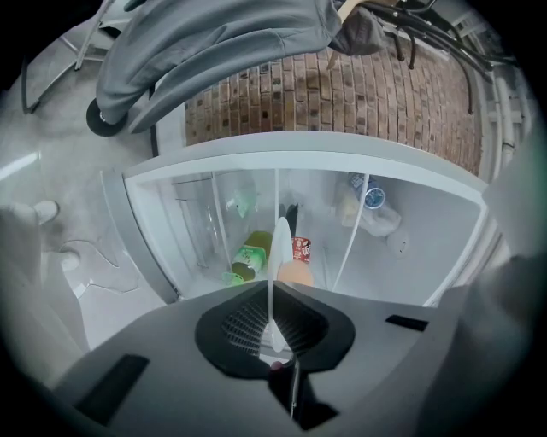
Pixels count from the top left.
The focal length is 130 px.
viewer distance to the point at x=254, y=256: 45.1 cm
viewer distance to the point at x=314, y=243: 64.4 cm
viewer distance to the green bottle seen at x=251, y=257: 44.4 cm
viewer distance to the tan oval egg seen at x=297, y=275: 13.1 cm
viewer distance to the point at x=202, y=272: 46.7 cm
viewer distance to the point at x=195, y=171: 15.9 cm
